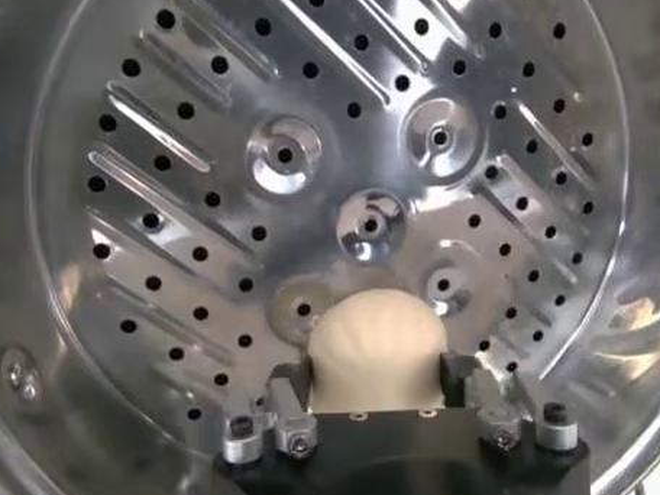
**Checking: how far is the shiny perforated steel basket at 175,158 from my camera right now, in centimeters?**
20.3 cm.

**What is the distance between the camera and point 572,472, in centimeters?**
13.1 cm.

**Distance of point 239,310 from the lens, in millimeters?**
226 mm.

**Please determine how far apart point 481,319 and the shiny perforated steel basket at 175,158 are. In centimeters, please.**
17.1 cm.

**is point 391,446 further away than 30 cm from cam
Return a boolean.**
False

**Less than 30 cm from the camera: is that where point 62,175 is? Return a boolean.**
True

